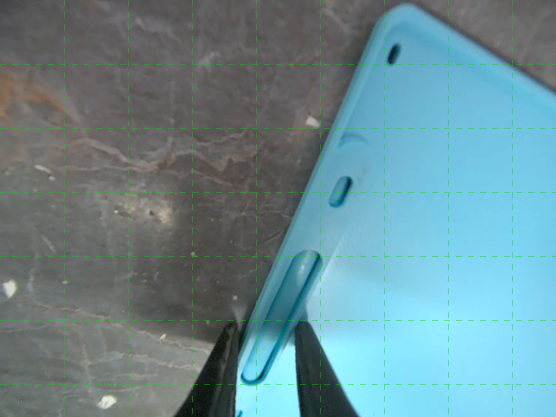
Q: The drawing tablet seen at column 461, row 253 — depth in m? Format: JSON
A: {"answer_m": 0.090}
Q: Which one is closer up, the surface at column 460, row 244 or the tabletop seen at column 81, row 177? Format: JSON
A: {"answer": "tabletop seen at column 81, row 177"}
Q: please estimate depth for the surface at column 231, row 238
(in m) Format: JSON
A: {"answer_m": 0.076}
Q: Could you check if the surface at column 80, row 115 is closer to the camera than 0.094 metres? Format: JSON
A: {"answer": true}
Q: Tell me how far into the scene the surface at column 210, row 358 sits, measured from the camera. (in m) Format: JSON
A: {"answer_m": 0.076}
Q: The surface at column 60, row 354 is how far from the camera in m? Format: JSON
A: {"answer_m": 0.084}
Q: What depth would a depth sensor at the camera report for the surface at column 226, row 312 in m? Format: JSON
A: {"answer_m": 0.087}
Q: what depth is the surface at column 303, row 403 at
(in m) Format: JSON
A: {"answer_m": 0.074}
